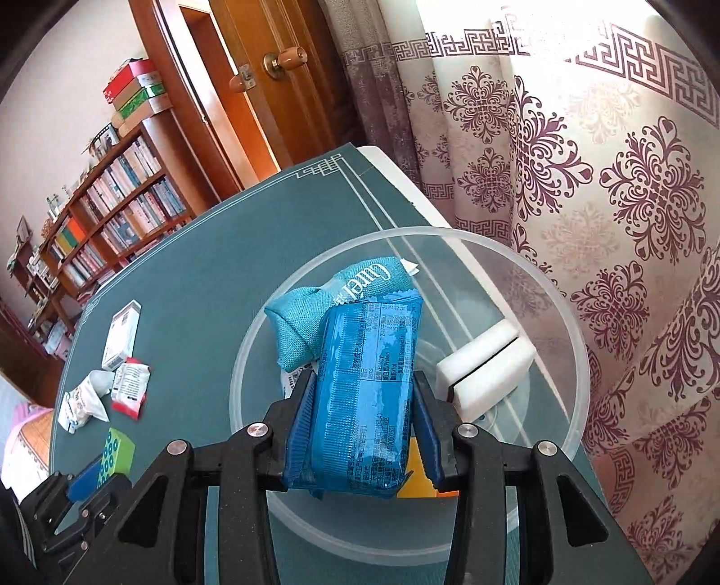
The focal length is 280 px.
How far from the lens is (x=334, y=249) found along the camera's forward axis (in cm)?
22.2

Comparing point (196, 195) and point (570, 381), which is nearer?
point (570, 381)

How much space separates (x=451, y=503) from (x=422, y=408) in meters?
0.083

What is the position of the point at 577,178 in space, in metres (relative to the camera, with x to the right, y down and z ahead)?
(0.183, -0.107, 0.162)

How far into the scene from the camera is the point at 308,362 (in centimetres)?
15.3

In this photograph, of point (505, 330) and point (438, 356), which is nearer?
point (505, 330)

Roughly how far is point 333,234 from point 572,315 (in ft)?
0.787

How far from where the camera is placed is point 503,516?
0.141 feet

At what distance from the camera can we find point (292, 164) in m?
0.514

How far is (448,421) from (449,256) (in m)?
0.155

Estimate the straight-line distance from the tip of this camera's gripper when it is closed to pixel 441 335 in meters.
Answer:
0.082

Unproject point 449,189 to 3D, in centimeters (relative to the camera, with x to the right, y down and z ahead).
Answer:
(23.4, -30.5, 66.0)

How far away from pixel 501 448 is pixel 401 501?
0.310 ft

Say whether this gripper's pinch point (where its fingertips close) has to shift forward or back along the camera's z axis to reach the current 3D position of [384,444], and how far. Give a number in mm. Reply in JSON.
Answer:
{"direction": "back", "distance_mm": 37}

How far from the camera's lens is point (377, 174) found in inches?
14.01

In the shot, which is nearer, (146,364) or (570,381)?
(570,381)

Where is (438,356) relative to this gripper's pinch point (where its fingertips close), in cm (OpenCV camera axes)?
(5.1, -0.2, 5.0)

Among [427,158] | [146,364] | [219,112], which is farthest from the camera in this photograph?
[219,112]

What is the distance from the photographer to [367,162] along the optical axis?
388mm

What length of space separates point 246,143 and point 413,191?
4.942 ft

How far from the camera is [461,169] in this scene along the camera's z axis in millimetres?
460

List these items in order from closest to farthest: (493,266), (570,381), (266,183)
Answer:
(570,381) → (493,266) → (266,183)

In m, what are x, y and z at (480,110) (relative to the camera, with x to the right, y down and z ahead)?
(0.201, -0.327, 0.348)

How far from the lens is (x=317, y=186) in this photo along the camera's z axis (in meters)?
0.380

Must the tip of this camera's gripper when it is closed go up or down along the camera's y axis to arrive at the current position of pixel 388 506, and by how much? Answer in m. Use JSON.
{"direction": "down", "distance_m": 0.078}

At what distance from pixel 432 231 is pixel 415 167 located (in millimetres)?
622

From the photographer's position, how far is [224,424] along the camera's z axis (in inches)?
7.41
